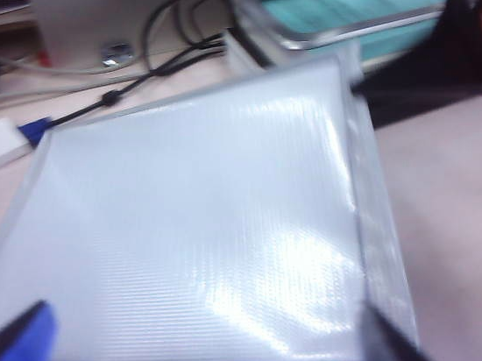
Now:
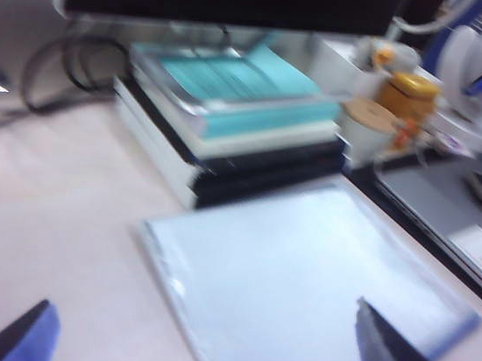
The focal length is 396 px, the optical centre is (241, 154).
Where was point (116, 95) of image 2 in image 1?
[225, 45]
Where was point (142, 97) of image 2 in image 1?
[248, 43]
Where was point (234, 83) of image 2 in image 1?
[342, 10]
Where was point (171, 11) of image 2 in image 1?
out of view
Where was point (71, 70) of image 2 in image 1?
[181, 29]
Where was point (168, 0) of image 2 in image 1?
out of view
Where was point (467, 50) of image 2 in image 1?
out of view
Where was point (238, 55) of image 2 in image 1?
out of view
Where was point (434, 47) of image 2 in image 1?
out of view
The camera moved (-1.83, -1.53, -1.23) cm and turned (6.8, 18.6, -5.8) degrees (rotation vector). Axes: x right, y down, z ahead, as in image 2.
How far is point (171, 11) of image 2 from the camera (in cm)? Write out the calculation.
In image 1: out of view, so can't triangulate
Depth by eye ≈ 39.5 cm
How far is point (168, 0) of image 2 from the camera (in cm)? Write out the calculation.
In image 1: out of view, so can't triangulate
Depth by eye ≈ 38.5 cm
